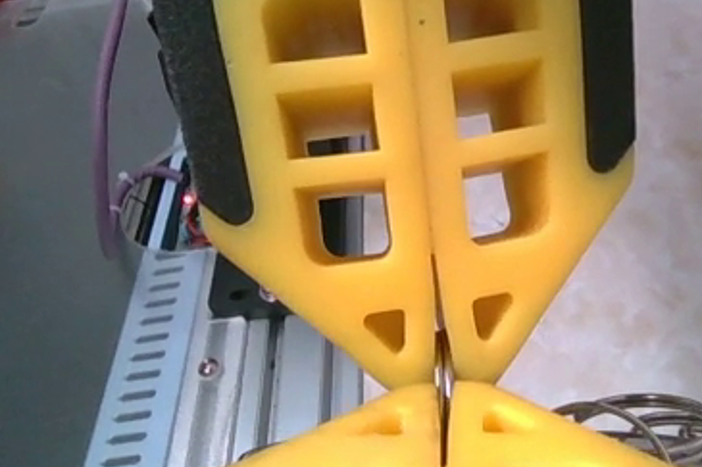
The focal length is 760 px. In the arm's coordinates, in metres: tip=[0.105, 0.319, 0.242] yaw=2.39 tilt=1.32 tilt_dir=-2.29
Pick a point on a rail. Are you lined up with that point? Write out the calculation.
Rail: at (145, 400)
Where the gripper would land, going straight down: (447, 424)
Offset right in the picture: about -0.175 m
Offset up in the picture: about 0.149 m
Picture right, in the arm's axes = (cos(yaw), sin(yaw)) = (cos(2.39), sin(2.39)) = (-0.731, 0.683)
Picture up, in the arm's axes = (-sin(yaw), cos(yaw)) = (-0.683, -0.731)
Move = offset right * picture right + offset up * picture up = -0.175 * (-0.731, 0.683) + 0.149 * (-0.683, -0.731) = (0.026, -0.228) m
Target = tip + move = (0.105, 0.319) + (0.026, -0.228) = (0.131, 0.091) m
Distance to move = sqrt(0.026^2 + (-0.228)^2) = 0.229 m
Lined up (within 0.02 m)? 0.229 >= 0.02, so no
